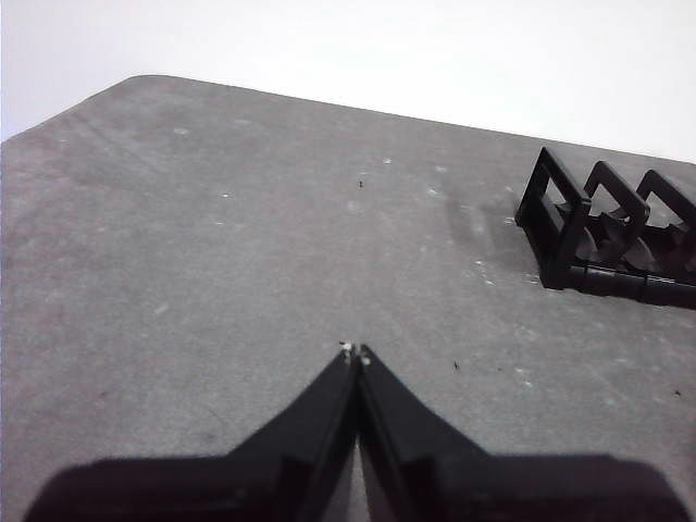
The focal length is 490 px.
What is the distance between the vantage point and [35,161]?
450 millimetres

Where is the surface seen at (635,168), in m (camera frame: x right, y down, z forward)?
(0.396, -0.133, 0.703)

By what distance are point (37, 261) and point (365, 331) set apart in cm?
22.8

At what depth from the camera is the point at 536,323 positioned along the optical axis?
365mm

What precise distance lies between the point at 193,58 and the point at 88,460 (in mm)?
633

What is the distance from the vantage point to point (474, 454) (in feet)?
0.252

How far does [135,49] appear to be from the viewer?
2.335 feet

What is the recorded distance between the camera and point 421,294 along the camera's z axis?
37.4 centimetres

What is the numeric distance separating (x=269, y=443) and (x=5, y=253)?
1.124 feet

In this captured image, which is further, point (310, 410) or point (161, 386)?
point (161, 386)

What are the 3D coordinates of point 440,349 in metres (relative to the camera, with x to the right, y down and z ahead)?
(0.056, 0.058, 0.325)

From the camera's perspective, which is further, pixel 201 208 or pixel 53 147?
pixel 53 147

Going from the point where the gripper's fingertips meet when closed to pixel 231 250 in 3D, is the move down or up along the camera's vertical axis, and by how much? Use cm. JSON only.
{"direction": "up", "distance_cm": 3.5}

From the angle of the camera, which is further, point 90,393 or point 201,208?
point 201,208

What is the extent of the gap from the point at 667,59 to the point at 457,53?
0.942 feet

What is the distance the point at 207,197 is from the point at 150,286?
13.5 cm

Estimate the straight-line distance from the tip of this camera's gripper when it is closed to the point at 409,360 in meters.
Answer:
0.186

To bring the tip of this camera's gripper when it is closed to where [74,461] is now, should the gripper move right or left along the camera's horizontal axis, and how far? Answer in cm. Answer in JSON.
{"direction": "left", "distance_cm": 12.8}

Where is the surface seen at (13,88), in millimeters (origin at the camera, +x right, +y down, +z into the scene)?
(-507, -257, 732)

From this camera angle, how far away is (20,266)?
0.329m

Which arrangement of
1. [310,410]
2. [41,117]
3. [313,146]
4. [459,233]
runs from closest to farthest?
[310,410] → [459,233] → [313,146] → [41,117]

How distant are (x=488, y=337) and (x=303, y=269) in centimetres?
14.4

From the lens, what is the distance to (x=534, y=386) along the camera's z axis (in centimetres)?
30.9

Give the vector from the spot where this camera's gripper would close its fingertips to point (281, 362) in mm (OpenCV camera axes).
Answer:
(-45, 33, 162)

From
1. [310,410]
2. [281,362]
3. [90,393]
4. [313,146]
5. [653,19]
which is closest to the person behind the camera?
[310,410]

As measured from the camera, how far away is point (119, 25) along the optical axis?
0.696 m

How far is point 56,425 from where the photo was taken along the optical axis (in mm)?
239
